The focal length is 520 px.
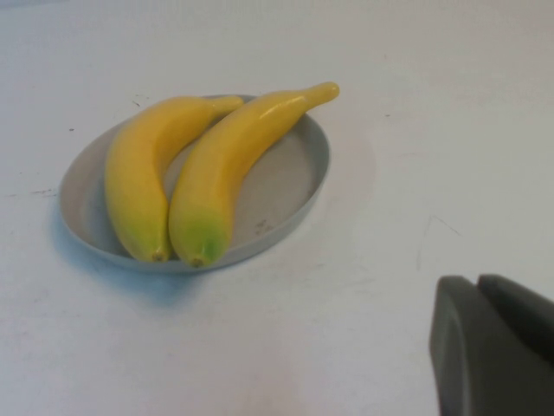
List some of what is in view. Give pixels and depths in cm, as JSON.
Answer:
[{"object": "plate", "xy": [295, 186], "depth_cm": 34.8}]

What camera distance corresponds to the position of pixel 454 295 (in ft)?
0.343

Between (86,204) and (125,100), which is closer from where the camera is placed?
(86,204)

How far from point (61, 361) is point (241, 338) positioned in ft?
0.304

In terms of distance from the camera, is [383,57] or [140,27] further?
[140,27]

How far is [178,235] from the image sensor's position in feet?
0.873

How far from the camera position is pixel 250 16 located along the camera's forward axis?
0.586 m

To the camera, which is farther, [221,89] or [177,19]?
[177,19]

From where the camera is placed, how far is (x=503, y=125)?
0.383 meters

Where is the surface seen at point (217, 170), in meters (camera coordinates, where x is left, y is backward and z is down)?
(0.030, -0.300, -0.025)

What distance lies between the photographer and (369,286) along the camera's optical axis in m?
0.284

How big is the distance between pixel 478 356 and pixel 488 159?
304 mm

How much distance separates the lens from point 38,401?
0.827 ft

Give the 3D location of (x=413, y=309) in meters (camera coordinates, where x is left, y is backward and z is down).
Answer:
(-0.074, -0.269, 0.049)

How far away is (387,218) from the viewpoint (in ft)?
1.057

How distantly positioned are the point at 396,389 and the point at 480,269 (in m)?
0.089

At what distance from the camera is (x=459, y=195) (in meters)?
0.331

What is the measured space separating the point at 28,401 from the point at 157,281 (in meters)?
0.088
